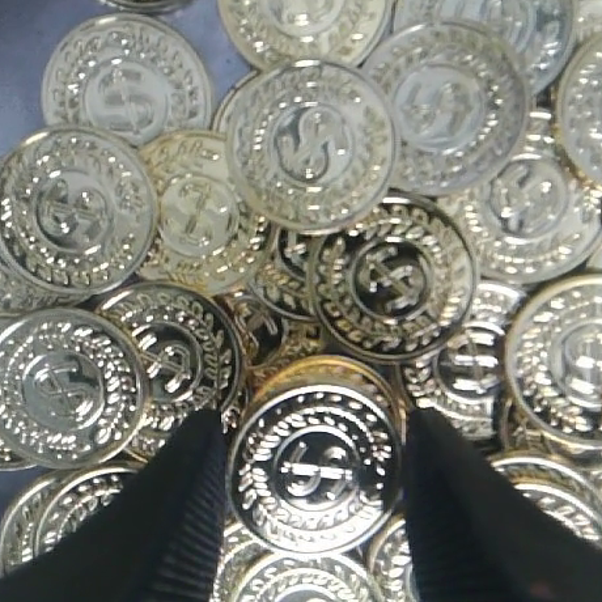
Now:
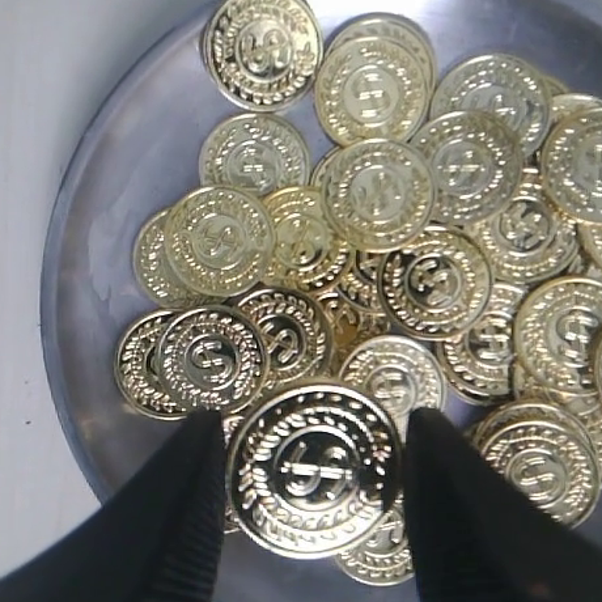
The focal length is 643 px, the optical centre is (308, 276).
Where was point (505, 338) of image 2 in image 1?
[492, 361]
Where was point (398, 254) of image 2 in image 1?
[341, 237]
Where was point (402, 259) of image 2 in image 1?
[346, 245]
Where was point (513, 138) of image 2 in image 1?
[517, 63]
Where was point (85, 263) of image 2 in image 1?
out of view
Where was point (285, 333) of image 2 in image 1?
[173, 350]
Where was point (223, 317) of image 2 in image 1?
[78, 326]
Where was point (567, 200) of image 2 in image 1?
[593, 162]
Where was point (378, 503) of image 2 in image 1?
moved
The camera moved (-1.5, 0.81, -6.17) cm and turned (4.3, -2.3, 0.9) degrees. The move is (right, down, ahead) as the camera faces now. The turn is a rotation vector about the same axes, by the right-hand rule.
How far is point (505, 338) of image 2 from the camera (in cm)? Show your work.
Match in image 1: (492, 361)
Lens distortion: small
Corrected for the turn = (492, 361) rotated by (-4.3, 2.3, -0.9) degrees = (525, 409)
Parallax in y = 409 - 338 = 71 px
Pixels from centre = 409 - 276 = 133 px
Depth = (focal length * move down - pixels from centre * move ahead) / parallax = (643 * 0.81 - 133 * (-6.17)) / 71 = (520.83 - (-820.61)) / 71 = 1341.44 / 71 = 18.9 cm
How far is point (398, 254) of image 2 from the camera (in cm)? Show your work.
Match in image 1: (341, 237)
Lens distortion: small
Corrected for the turn = (341, 237) rotated by (-4.3, 2.3, -0.9) degrees = (367, 285)
Parallax in x = 367 - 398 = -31 px
Pixels from centre = 367 - 308 = 59 px
Depth = (focal length * move right - pixels from centre * move ahead) / parallax = (643 * (-1.5) - 59 * (-6.17)) / (-31) = (-964.5 - (-364.03)) / (-31) = -600.47 / (-31) = 19.4 cm
